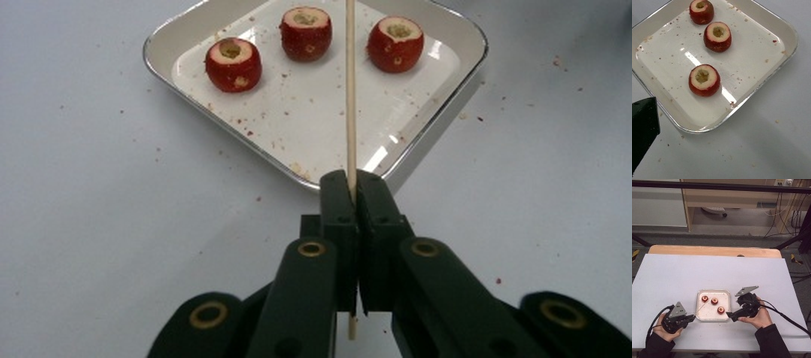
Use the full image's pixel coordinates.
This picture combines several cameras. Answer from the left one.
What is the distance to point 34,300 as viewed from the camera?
4.81 inches

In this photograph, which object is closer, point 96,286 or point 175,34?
point 96,286

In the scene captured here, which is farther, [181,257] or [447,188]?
[447,188]

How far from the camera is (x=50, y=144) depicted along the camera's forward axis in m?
0.159

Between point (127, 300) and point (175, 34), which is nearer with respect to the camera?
point (127, 300)

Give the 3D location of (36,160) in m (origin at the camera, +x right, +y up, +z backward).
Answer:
(-0.134, 0.009, -0.154)

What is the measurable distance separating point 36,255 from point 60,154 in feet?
0.168

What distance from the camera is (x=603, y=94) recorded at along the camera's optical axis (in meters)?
0.189

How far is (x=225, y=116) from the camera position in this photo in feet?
0.548

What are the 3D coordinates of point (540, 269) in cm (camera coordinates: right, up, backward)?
(9.5, -3.8, -13.4)

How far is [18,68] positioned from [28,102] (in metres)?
0.031

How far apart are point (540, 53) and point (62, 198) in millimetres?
282

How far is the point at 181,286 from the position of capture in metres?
0.126

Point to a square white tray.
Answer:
[440, 97]

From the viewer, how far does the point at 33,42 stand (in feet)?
0.643

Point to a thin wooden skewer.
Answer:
(350, 90)

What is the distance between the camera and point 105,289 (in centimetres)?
12.5

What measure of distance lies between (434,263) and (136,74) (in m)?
0.192

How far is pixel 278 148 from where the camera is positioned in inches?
6.22
